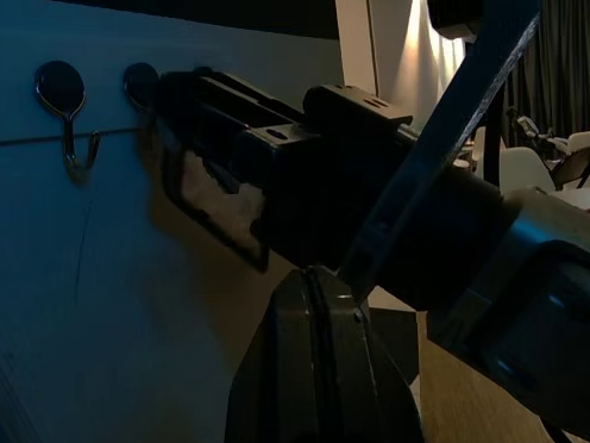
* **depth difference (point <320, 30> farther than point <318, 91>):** 233 mm.
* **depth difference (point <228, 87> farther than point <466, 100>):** 68 mm.
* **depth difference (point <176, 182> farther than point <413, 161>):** 90 mm.
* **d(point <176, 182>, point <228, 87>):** 51 mm.
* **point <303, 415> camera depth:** 68 mm.
